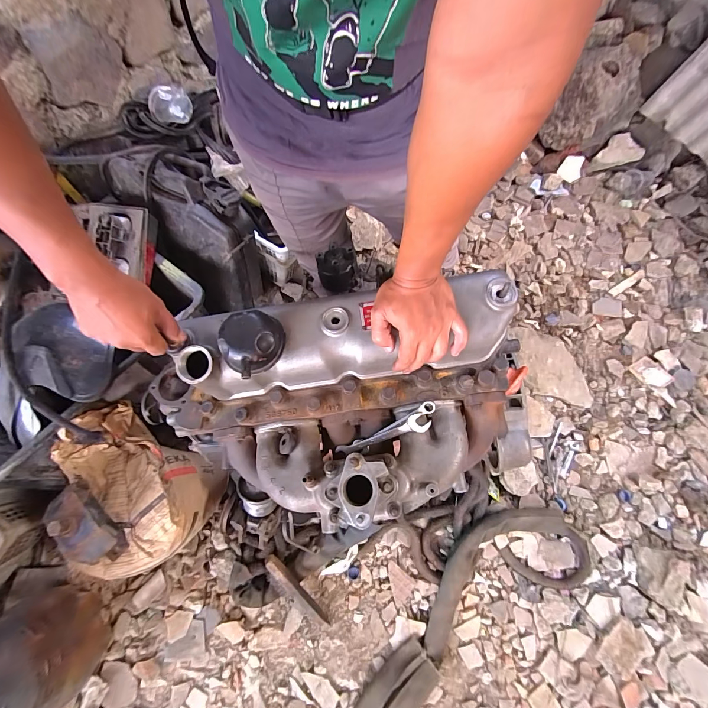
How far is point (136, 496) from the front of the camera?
2.493ft

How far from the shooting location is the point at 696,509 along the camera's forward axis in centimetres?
95.3

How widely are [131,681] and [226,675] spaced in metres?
0.235

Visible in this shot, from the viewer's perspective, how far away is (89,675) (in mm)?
808

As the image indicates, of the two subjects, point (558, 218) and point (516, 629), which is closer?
point (516, 629)

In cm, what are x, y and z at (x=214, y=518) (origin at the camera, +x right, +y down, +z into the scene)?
(-38.3, 45.3, 92.7)

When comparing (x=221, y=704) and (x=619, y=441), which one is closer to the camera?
(x=221, y=704)

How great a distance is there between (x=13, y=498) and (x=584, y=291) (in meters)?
1.792

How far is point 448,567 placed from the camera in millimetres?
883

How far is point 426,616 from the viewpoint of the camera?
86.3 cm

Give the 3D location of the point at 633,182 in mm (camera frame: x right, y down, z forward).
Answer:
(1075, -661, 1296)

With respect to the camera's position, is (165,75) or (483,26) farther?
(165,75)

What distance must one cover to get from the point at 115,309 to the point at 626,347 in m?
1.373

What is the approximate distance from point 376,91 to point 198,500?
2.885ft

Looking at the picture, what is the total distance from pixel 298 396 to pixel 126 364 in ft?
1.494

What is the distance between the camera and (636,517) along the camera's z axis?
94.4cm

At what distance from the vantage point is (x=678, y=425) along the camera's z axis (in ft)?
3.318

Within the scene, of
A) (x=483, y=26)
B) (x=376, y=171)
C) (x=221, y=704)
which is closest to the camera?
(x=483, y=26)

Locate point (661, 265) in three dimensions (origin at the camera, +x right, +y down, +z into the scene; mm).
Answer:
(1087, -312, 1189)

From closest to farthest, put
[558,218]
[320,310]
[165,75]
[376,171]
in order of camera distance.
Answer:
[320,310] → [376,171] → [165,75] → [558,218]

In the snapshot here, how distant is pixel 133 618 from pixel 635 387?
1588 mm

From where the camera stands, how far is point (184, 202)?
817 millimetres

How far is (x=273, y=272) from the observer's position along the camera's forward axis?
1082 millimetres
